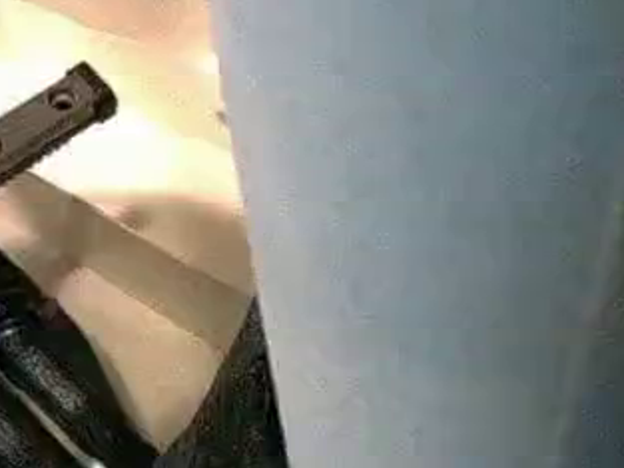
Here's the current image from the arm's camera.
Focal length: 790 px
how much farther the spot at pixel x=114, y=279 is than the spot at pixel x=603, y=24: 8.1 in
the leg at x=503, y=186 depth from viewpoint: 1.6 in
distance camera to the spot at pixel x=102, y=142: 11.3 in
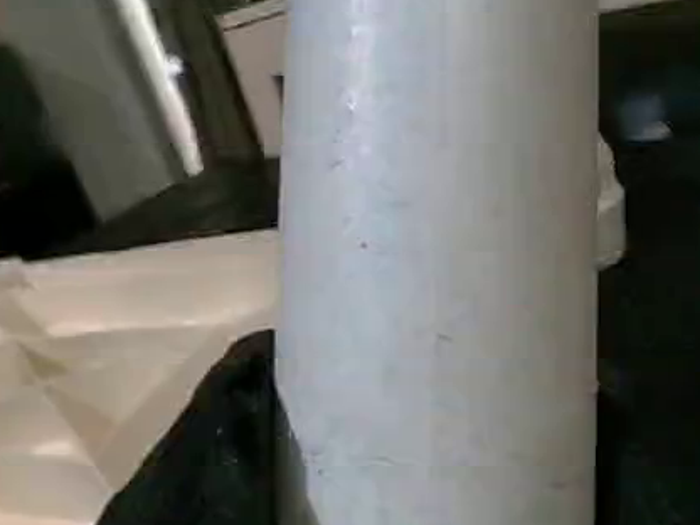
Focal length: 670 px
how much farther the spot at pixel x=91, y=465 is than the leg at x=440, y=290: 8.1 in
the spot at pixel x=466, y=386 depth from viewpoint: 2.9 in
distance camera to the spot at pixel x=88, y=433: 13.9 in
